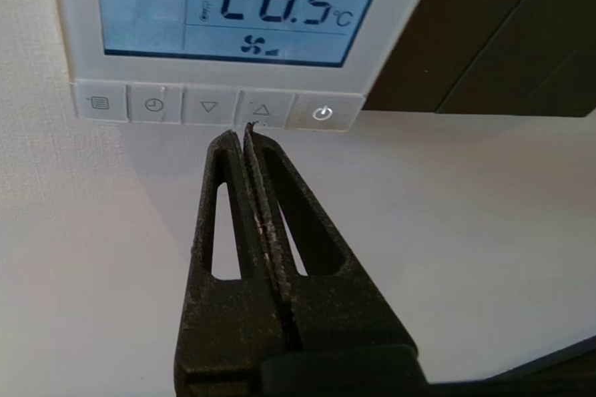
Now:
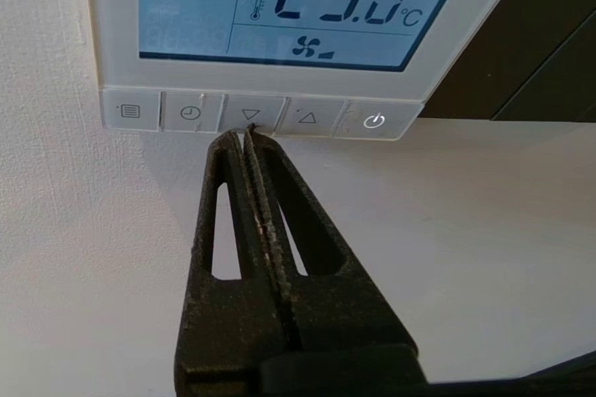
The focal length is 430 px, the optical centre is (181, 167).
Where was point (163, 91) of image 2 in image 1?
[128, 85]
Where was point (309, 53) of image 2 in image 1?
[256, 50]
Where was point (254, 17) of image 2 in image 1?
[203, 18]
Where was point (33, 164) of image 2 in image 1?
[19, 153]
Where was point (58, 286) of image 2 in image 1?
[48, 271]
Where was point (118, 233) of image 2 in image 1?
[102, 220]
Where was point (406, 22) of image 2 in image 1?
[340, 22]
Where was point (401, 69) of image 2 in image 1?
[341, 65]
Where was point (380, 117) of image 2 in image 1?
[327, 109]
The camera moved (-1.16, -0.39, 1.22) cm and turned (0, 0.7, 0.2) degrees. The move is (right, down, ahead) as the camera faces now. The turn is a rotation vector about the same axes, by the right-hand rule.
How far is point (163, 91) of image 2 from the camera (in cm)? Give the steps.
In image 1: (128, 85)
Lens distortion: small
With the camera's turn undone = (128, 85) rotated by (0, -0.7, -0.2) degrees = (122, 85)
Shift in x = 122 - 163 = -41 px
Pixels from centre = 122 - 181 = -59 px
Depth = (focal length * move right - pixels from centre * move ahead) / shift = (430 * (-1.16) - (-59) * 1.22) / (-41) = (-498.8 - (-71.98)) / (-41) = -426.82 / (-41) = 10.4 cm
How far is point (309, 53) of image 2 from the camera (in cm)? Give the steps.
In image 1: (256, 50)
Lens distortion: small
With the camera's turn undone = (256, 50) rotated by (0, -0.7, -0.2) degrees = (250, 50)
Shift in x = 250 - 309 = -59 px
Pixels from centre = 250 - 181 = 69 px
Depth = (focal length * move right - pixels from centre * move ahead) / shift = (430 * (-1.16) - 69 * 1.22) / (-59) = (-498.8 - 84.18) / (-59) = -582.98 / (-59) = 9.9 cm
